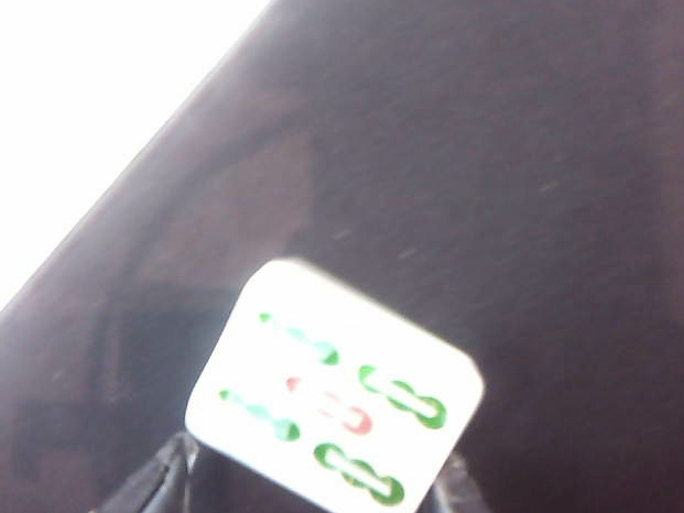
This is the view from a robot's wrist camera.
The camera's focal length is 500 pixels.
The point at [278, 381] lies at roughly 8.8 cm from the camera.
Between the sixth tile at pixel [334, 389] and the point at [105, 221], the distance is 6.9 cm.
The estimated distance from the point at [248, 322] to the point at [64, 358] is 5.7 cm.
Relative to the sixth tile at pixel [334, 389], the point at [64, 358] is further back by 3.2 cm.
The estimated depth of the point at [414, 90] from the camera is 10.4 cm.
